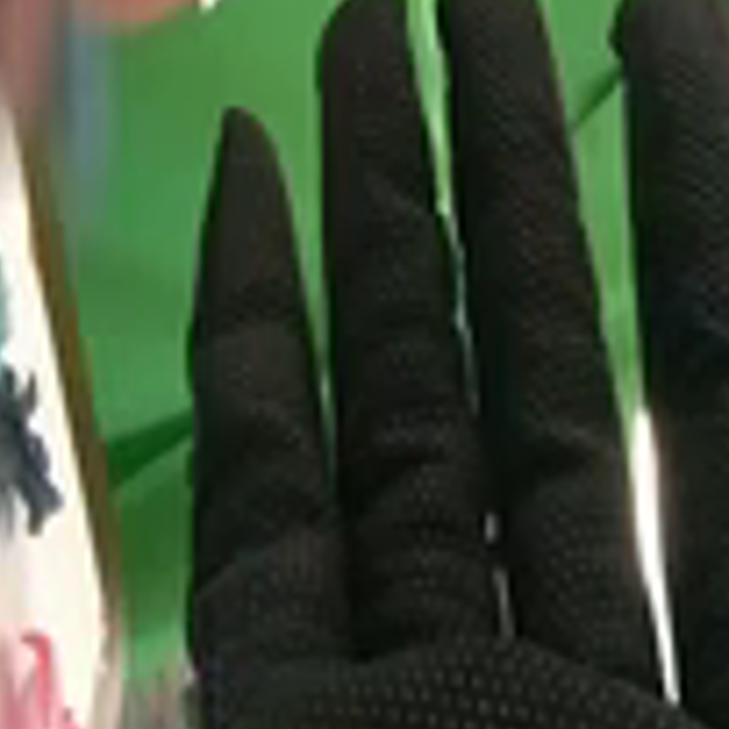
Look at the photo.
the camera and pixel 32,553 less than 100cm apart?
Yes.
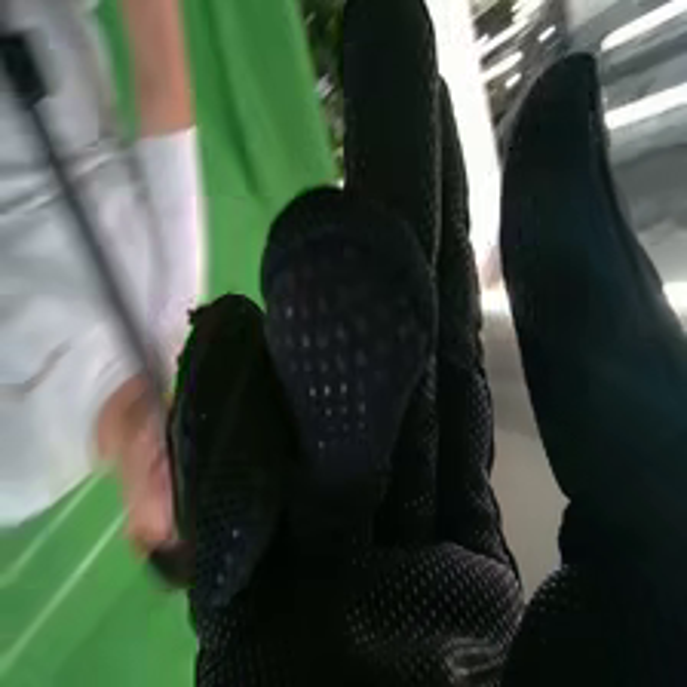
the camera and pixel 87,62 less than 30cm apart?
No.
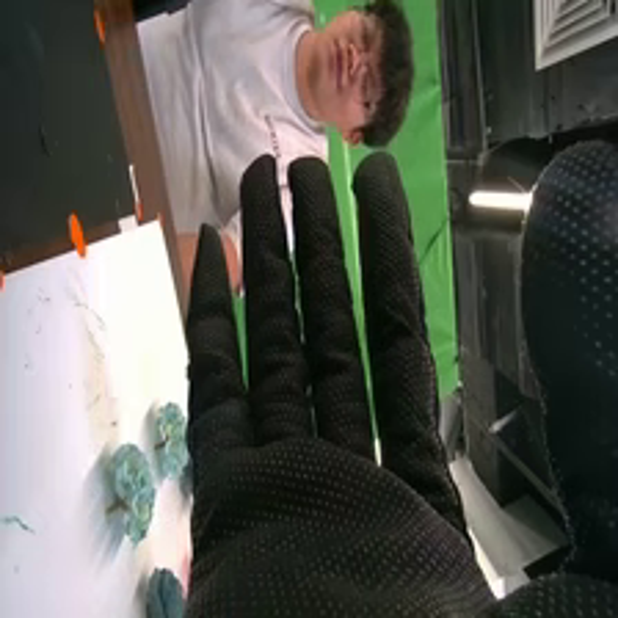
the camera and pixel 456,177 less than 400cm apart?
Yes.
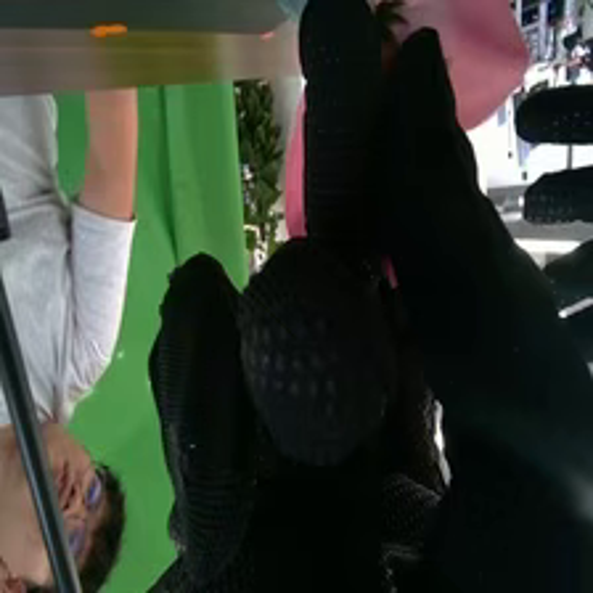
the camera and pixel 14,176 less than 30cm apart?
No.
